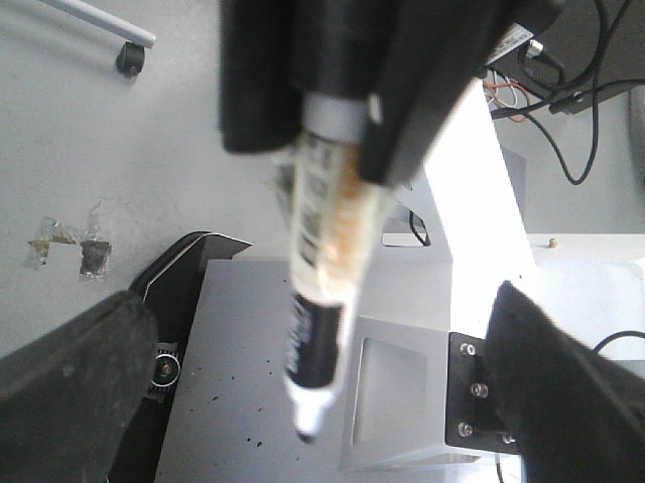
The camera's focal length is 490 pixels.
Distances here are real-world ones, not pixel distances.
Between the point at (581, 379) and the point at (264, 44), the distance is 7.2 cm.
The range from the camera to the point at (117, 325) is 8.9 cm.
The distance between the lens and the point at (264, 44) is 7.7 cm.
